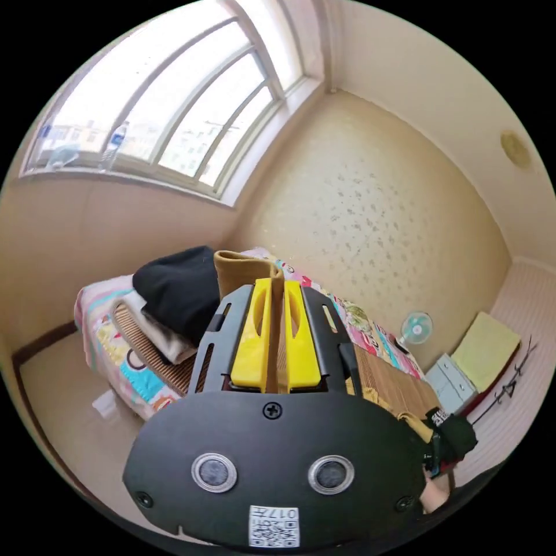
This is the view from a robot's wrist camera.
Q: Please report the distance between the lens and the point at (353, 278). Use meters.
A: The camera is 2.04 metres from the point at (353, 278).
Q: In this picture, how far from the camera is the point at (408, 171) (meters)?
A: Approximately 1.48 metres.
Q: If I'm looking through this camera, how far away is the point at (356, 193) (meters)?
A: The point at (356, 193) sits about 1.77 metres away.
Q: For this image, determine the depth of the point at (387, 154). Use meters.
A: About 1.50 metres from the camera.
Q: Estimate the camera's range to the point at (309, 232). Use meters.
A: 2.04 metres.
Q: For this image, is the point at (227, 196) less than 3 metres away from the camera? Answer yes or no.
A: yes
